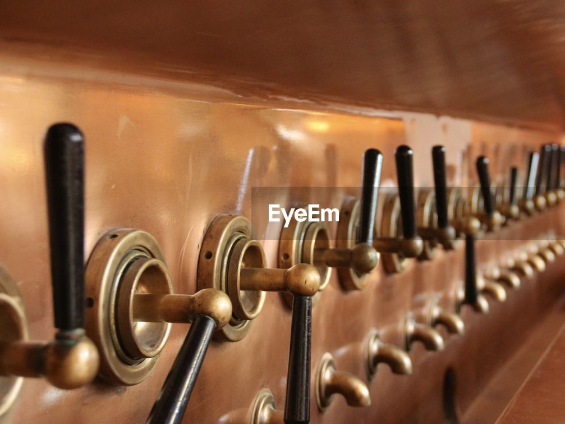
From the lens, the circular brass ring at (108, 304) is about 487 millimetres away.
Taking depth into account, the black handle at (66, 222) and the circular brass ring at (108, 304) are 105 millimetres apart.
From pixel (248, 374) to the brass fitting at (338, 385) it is 82 millimetres.
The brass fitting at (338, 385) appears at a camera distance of 668 millimetres.
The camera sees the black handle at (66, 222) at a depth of 393 millimetres.
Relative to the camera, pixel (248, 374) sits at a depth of 612 millimetres.
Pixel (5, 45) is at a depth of 448 millimetres.
